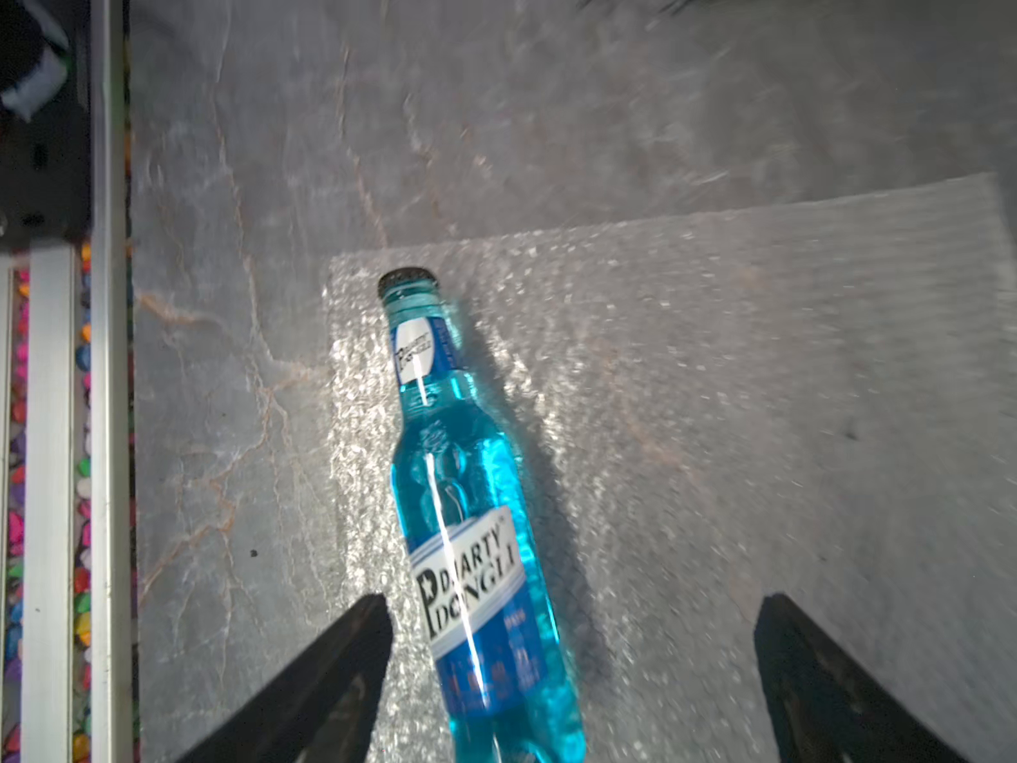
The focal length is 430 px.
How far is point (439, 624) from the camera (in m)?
0.163
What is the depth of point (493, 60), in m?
0.264
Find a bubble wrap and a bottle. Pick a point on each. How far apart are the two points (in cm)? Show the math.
Bubble wrap: at (769, 382), depth: about 24.6 cm
Bottle: at (511, 702), depth: about 16.0 cm
Offset in the image plane: about 17.4 cm
Depth offset = 24.6 - 16.0 = 8.6 cm
Total distance = sqrt(offset in the image plane^2 + depth offset^2) = sqrt(17.4^2 + 8.6^2) = 19.4 cm
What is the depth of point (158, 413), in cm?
21.9
